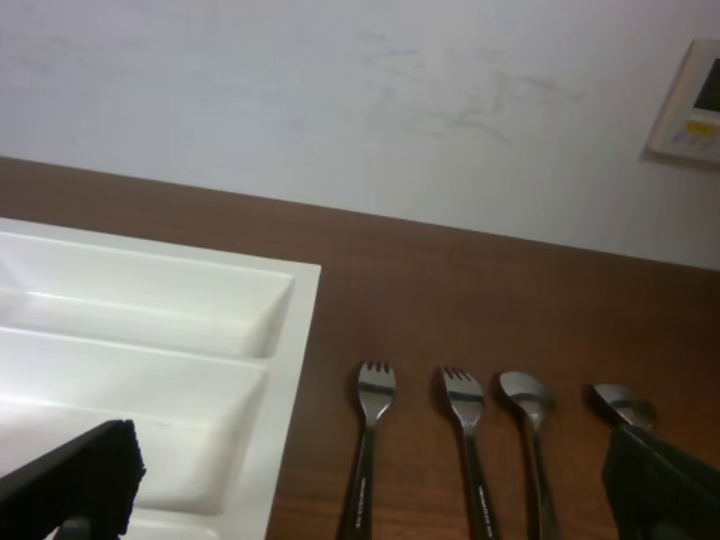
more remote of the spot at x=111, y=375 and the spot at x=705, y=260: the spot at x=705, y=260
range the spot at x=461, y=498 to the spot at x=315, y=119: 17.6 inches
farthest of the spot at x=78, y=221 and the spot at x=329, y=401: the spot at x=78, y=221
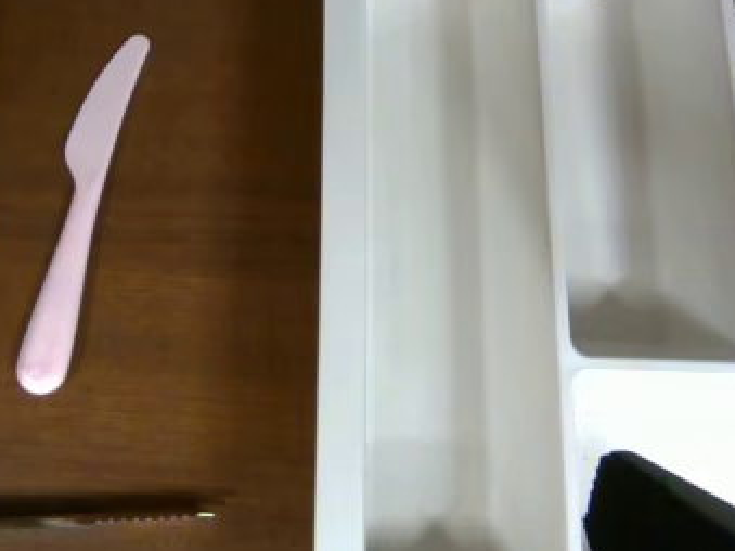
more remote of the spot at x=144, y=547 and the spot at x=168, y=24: the spot at x=168, y=24
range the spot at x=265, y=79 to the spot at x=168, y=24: 2.2 inches
